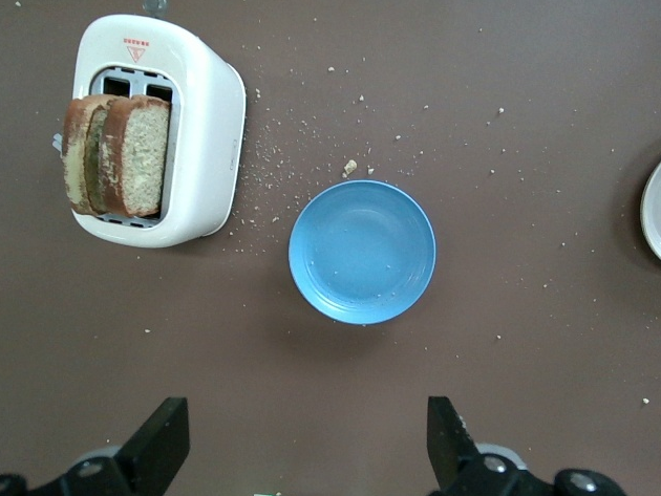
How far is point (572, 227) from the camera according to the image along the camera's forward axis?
0.556m

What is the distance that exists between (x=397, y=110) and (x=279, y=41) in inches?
6.94

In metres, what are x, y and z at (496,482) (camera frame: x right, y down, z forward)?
(0.040, 0.056, 0.095)

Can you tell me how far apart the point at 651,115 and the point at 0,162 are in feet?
2.882

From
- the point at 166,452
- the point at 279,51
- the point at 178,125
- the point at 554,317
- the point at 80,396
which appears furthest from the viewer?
the point at 80,396

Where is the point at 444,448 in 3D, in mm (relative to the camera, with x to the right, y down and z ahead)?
(35, 62, 123)

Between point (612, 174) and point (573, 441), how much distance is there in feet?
1.320

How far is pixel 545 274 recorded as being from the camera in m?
0.568

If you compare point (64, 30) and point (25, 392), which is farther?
point (25, 392)

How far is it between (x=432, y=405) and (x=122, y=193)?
306 millimetres

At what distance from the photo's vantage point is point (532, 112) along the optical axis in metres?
0.532

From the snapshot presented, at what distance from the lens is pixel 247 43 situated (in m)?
0.527

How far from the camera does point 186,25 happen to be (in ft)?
1.724

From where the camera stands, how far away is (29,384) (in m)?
0.616

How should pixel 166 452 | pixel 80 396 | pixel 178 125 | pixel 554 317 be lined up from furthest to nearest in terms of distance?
1. pixel 80 396
2. pixel 554 317
3. pixel 178 125
4. pixel 166 452

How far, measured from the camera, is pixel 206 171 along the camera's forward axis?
1.404 feet

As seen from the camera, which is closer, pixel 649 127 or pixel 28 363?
pixel 649 127

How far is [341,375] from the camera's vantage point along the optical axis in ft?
1.975

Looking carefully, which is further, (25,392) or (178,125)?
(25,392)

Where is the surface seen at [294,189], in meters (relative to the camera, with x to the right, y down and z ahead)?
(-0.049, -0.080, 0.557)

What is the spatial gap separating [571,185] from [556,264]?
0.111 m

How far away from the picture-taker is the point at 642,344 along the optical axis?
581 millimetres

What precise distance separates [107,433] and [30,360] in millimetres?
160
